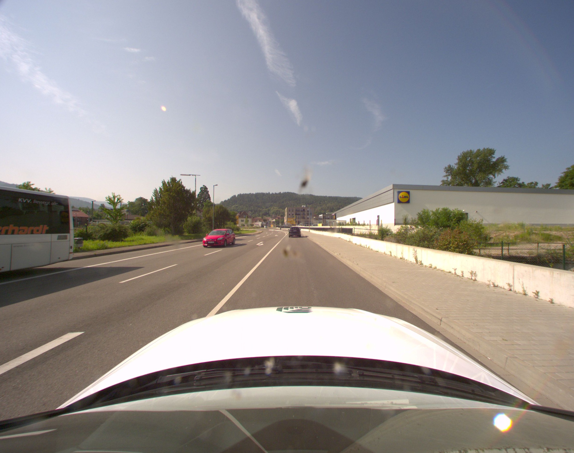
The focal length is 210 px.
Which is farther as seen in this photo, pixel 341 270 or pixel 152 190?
pixel 152 190

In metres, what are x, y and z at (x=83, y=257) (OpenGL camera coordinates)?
(-11.38, -1.77, -11.78)

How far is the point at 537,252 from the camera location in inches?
570

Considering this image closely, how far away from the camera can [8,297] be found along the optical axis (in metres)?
5.08

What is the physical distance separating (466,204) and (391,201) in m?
11.6

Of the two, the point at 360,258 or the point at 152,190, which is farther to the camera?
the point at 152,190

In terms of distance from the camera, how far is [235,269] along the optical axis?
796 centimetres

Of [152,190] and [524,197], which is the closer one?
[152,190]

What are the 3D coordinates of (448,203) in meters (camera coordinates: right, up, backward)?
(25.74, 3.56, -35.20)

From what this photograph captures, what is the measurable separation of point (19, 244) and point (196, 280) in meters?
6.32

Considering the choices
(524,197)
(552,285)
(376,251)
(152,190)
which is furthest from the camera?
(524,197)

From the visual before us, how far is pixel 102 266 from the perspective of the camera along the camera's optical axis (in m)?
9.15

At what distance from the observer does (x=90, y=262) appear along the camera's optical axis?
34.5 ft

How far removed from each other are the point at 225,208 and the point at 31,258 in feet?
114

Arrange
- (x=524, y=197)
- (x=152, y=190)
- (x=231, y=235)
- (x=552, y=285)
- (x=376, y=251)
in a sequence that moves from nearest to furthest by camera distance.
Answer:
(x=552, y=285) < (x=376, y=251) < (x=231, y=235) < (x=152, y=190) < (x=524, y=197)

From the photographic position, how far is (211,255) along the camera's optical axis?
12.3m

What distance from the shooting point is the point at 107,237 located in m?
18.8

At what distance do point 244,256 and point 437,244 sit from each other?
878cm

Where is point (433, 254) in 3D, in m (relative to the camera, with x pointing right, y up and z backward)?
(4.86, -0.98, -7.33)

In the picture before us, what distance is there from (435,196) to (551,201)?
58.2ft

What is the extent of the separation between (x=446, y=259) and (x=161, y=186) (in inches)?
1201

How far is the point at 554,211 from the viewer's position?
34.2m

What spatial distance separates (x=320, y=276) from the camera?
6800 mm
